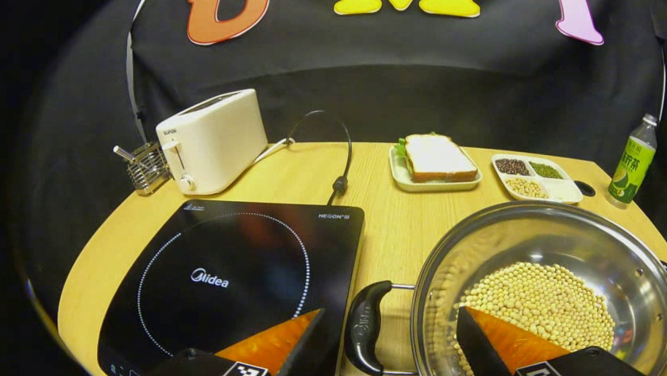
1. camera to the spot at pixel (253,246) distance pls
23.7cm.
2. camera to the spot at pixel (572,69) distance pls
34.4cm.
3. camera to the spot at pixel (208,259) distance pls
22.6cm.
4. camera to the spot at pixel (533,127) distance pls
47.4cm.
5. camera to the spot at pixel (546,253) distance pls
18.3cm.
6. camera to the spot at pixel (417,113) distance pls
54.2cm.
